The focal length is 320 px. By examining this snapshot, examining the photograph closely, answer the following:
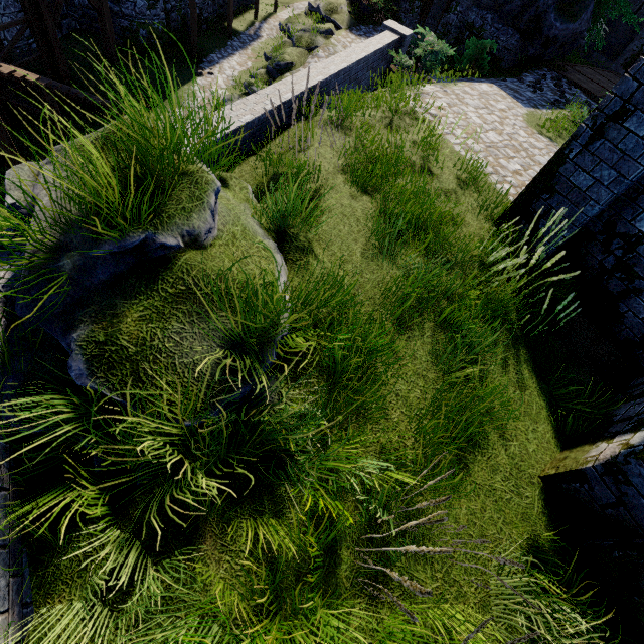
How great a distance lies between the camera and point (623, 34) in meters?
19.8

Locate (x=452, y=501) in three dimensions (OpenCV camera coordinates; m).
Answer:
(1.06, 1.46, 2.62)

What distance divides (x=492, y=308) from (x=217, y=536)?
12.8ft

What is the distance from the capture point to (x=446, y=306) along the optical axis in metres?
4.17

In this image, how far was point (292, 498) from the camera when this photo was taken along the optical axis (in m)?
2.45

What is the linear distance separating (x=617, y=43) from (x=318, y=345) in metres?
30.7

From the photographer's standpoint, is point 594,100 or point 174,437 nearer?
point 174,437

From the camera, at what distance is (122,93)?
2398mm

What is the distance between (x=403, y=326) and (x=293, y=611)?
266 centimetres

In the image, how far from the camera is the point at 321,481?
258 centimetres

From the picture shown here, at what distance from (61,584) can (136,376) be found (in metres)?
1.42

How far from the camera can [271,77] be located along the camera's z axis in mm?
14039

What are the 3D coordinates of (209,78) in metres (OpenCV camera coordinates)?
(-5.12, -11.10, 14.70)

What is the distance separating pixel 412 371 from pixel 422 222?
8.13 ft

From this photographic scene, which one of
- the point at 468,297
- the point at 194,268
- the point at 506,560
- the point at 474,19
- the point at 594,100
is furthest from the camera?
the point at 474,19

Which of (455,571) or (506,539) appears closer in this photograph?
(455,571)

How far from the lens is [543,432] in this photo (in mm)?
3434

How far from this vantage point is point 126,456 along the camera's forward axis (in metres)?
2.50

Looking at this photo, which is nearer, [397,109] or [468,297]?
[468,297]

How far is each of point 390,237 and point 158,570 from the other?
4054 mm

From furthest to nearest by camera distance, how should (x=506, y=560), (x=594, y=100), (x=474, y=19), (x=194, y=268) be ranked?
(x=474, y=19) > (x=594, y=100) > (x=194, y=268) > (x=506, y=560)

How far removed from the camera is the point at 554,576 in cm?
268

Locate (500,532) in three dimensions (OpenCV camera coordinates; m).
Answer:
(1.54, 1.82, 2.78)
